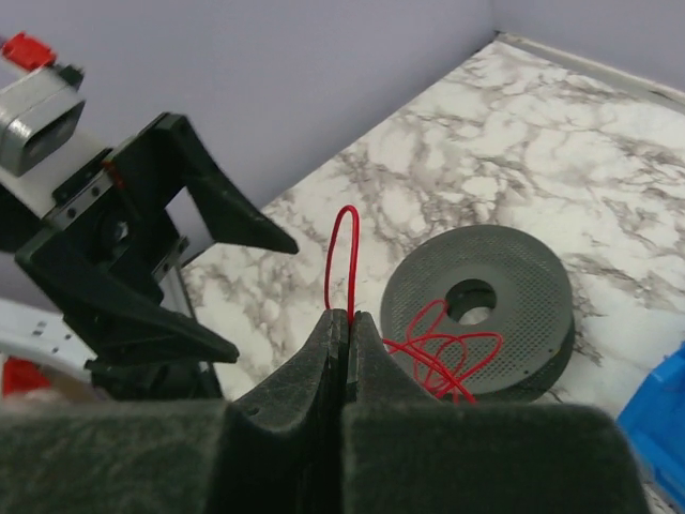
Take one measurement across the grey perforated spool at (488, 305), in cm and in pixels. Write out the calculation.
Physical size: about 20.2 cm
Edges: (409, 254), (568, 357)
Size in the image = sqrt((568 - 409)^2 + (357 - 254)^2) = 189 px
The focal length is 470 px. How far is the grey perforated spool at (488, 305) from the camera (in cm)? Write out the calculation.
Depth = focal length * physical size / size in the image = 470 * 20.2 / 189 = 50.2 cm
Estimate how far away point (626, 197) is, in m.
0.561
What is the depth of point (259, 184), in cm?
83.9
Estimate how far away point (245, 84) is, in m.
0.729
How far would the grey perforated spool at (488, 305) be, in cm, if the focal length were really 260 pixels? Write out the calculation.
Depth = focal length * physical size / size in the image = 260 * 20.2 / 189 = 27.8 cm
